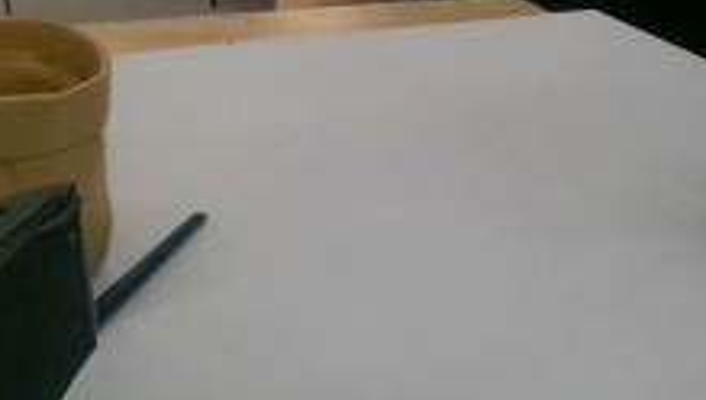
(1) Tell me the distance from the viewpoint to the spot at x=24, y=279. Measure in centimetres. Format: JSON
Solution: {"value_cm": 7.7}
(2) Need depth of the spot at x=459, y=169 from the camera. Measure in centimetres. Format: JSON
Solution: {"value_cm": 36.6}
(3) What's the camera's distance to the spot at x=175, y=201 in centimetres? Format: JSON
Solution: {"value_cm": 29.9}
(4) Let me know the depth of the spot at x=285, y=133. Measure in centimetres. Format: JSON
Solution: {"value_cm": 36.5}
